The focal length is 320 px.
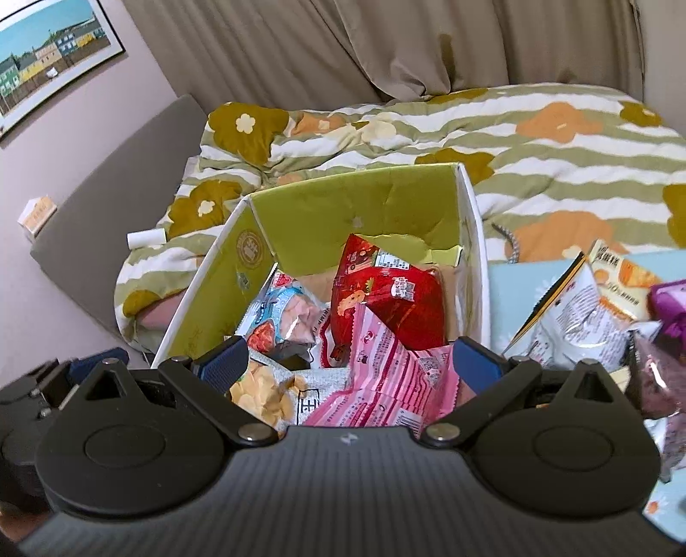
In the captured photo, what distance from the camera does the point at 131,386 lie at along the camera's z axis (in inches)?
2.55

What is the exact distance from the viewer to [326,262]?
0.398 meters

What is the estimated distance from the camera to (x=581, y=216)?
0.535 meters

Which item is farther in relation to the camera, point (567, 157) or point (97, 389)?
point (567, 157)

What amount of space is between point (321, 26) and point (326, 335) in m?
1.277

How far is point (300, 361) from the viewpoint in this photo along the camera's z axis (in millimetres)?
271

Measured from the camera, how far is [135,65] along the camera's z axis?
1044 millimetres

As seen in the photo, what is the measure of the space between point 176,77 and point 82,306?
3.877 ft

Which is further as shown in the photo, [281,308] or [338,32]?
[338,32]

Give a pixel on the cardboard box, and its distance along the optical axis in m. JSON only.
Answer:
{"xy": [360, 206], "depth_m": 0.343}

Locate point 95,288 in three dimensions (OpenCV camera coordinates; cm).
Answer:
(-88.8, 7.6, 86.6)

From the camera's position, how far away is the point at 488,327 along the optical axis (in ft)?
0.558

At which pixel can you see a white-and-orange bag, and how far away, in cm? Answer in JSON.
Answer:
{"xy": [596, 309], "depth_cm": 18.9}

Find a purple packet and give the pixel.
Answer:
(669, 309)

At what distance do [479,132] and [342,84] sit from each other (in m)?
0.726

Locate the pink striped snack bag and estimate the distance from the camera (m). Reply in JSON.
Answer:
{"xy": [386, 386], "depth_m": 0.206}

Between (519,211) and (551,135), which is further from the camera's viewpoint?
(551,135)

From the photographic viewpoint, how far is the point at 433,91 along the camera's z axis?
1.104m

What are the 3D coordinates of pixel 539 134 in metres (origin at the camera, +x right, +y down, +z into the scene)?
(0.542, -0.375, 0.727)

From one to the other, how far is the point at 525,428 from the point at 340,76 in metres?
1.455

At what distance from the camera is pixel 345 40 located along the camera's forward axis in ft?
3.404
